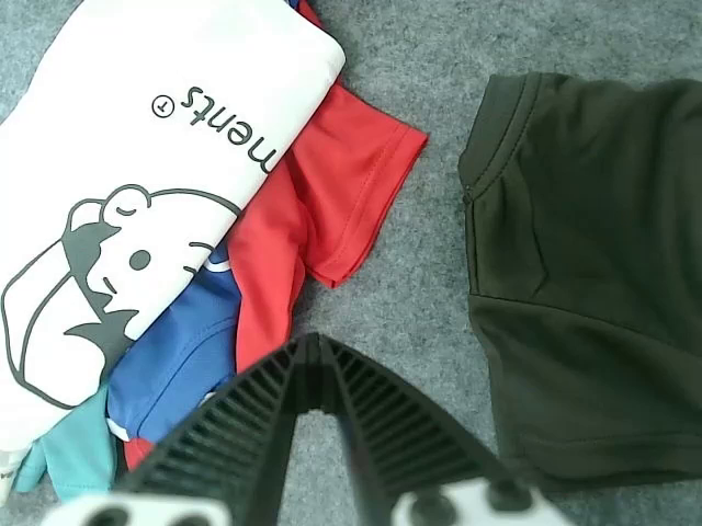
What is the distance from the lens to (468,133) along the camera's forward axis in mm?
278

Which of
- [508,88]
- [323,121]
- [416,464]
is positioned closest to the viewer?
[416,464]

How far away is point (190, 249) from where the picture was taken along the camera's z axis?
242mm

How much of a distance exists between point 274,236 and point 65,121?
125 mm

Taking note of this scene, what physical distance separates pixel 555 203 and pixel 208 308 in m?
0.184

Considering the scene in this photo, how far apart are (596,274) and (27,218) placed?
0.287m

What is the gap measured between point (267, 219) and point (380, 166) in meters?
0.070

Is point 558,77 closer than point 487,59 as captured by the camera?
Yes

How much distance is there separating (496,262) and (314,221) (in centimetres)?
9.9

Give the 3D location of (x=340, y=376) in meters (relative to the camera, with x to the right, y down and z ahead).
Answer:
(-0.002, 0.025, 0.110)

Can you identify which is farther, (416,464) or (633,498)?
(633,498)

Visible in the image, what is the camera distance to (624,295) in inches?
9.71

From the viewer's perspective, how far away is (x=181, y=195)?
246mm

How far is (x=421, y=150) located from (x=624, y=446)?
18.9 centimetres

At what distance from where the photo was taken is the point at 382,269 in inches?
10.94

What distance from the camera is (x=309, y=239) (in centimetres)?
26.8

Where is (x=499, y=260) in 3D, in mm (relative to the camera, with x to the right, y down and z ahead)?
(77, -2, 254)

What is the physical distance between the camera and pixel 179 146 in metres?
0.252

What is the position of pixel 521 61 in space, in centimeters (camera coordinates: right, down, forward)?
(9.6, -11.3, 27.8)

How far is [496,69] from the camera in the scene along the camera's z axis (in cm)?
27.9

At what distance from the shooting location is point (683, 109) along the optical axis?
0.251m

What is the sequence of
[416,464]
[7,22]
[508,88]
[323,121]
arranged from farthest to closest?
[7,22], [323,121], [508,88], [416,464]

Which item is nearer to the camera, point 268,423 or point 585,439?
point 268,423
